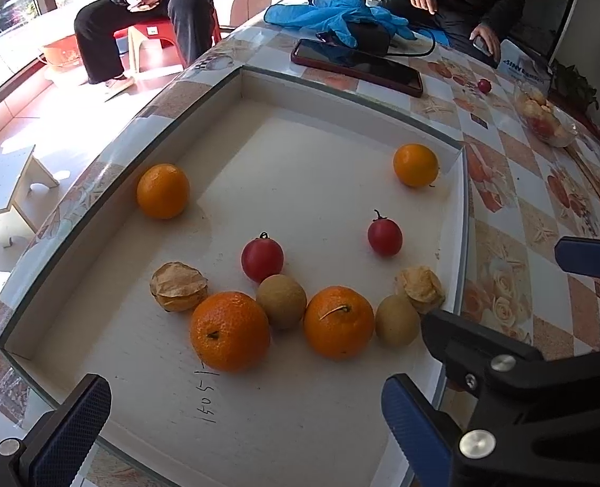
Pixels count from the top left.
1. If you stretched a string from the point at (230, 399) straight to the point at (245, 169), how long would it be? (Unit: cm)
about 15.6cm
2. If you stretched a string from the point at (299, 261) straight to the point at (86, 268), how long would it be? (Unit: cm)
about 13.0cm
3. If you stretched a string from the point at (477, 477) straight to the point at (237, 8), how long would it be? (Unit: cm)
about 199.1cm
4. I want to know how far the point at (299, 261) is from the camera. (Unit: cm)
about 19.3cm
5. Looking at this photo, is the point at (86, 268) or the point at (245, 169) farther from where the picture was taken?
the point at (245, 169)
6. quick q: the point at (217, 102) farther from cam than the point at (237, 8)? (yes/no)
no
